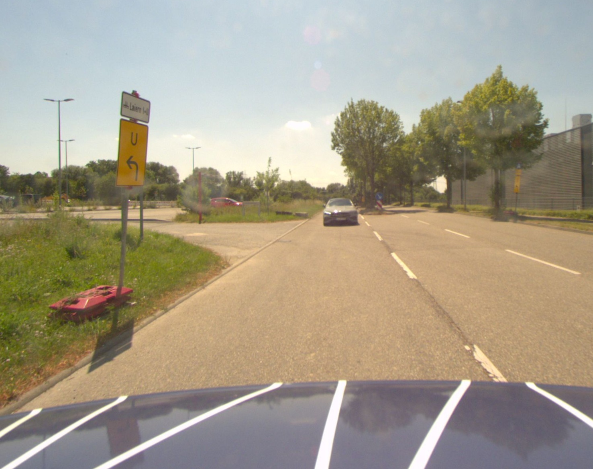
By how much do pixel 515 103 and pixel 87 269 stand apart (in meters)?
19.7

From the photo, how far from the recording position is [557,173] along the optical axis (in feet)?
104

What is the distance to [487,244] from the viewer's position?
10.8m

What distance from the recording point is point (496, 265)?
8.07m

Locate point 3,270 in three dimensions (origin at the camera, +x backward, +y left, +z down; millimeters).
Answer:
(-7283, 5069, 579)

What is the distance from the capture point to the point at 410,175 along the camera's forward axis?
48114 mm

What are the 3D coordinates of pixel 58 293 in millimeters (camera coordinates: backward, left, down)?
(-6270, 3572, 863)

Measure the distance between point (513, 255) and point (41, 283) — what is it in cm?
996

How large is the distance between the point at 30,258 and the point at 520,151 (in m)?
20.1

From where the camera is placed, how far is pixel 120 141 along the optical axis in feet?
16.8

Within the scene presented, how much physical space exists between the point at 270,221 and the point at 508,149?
14.4 meters

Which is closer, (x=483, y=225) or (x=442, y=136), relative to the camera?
(x=483, y=225)

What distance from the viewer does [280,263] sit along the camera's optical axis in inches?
377

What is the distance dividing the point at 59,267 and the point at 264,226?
1334 cm

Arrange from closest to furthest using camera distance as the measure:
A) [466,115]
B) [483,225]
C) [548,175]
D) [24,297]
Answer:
[24,297], [483,225], [466,115], [548,175]

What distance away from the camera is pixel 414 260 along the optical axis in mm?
8968

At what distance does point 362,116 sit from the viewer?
3362 cm

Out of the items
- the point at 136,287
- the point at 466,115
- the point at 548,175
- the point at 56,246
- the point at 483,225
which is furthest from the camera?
the point at 548,175

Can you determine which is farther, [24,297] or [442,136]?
[442,136]

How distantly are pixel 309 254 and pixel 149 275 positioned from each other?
4433mm

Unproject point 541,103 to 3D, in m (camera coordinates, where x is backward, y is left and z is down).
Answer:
(-17.73, -13.37, -7.05)

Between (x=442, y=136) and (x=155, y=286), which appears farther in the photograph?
(x=442, y=136)

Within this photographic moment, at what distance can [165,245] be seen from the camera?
37.0 feet
